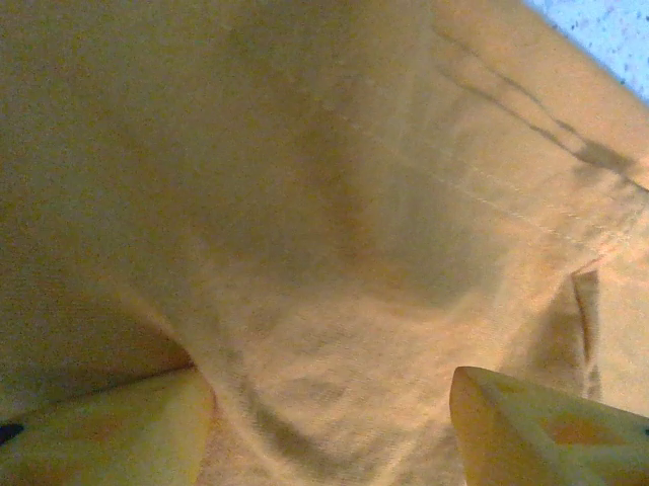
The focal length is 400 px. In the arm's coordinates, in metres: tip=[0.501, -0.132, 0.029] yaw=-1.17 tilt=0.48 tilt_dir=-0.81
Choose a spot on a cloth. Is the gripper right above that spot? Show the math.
Cloth: pixel (341, 203)
Going straight down, the gripper lands at: (314, 366)
Gap right in the image ≈ 0.008 m
Gap up in the image ≈ 0.041 m
Image right, in the arm's axes = (cos(yaw), sin(yaw)) = (cos(-1.17), sin(-1.17)) = (0.390, -0.921)
Image up, in the arm's axes = (-sin(yaw), cos(yaw)) = (0.921, 0.390)
Move = gap right × image right + gap up × image up = 0.008 × (0.390, -0.921) + 0.041 × (0.921, 0.390) = (0.041, 0.009) m
New position = tip + move = (0.501, -0.132) + (0.041, 0.009) = (0.542, -0.123) m
Distance to move = √(0.041² + 0.009²) = 0.042 m
Lined up (within 0.02 m)? 0.042 ≥ 0.02, so no
